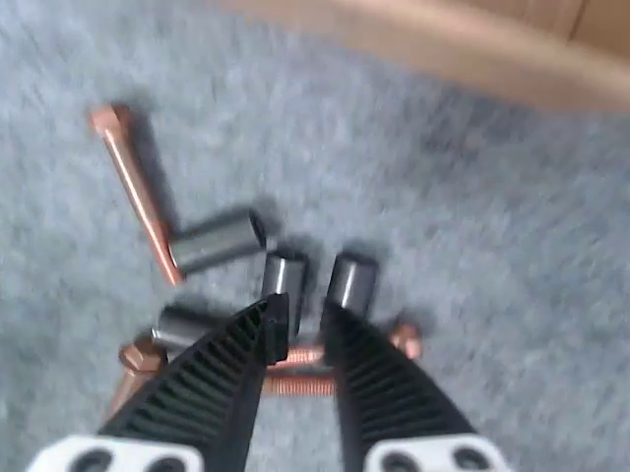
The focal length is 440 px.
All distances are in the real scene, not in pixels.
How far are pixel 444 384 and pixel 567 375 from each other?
0.183 ft

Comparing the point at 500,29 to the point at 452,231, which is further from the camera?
the point at 452,231

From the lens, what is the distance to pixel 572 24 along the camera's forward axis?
0.547ft

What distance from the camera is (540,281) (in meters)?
0.191

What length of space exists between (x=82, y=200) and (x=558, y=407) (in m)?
0.230

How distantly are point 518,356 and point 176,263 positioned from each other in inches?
6.04

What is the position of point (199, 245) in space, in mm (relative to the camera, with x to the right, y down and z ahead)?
(-48, 3, 170)

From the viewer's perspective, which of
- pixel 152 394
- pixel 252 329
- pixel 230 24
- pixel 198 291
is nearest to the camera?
pixel 152 394

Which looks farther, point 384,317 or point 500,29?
point 384,317

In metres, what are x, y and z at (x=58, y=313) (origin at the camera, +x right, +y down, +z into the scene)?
(-0.116, 0.033, 0.194)

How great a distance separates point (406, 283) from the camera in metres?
0.191

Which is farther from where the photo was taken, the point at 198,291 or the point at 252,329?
the point at 198,291

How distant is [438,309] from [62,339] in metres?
0.166

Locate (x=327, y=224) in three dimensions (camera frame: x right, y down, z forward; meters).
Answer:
(0.001, -0.005, 0.185)

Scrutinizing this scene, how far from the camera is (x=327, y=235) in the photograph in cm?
18.6

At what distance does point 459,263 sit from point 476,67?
0.087 metres

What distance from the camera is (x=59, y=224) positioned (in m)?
0.184

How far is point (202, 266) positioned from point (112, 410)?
8.4 centimetres

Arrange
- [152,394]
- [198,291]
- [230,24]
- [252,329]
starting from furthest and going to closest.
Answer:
1. [198,291]
2. [230,24]
3. [252,329]
4. [152,394]

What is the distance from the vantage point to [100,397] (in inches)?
8.08

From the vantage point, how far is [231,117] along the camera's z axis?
0.174m

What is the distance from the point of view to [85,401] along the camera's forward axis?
206 millimetres

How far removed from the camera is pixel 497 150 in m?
0.178
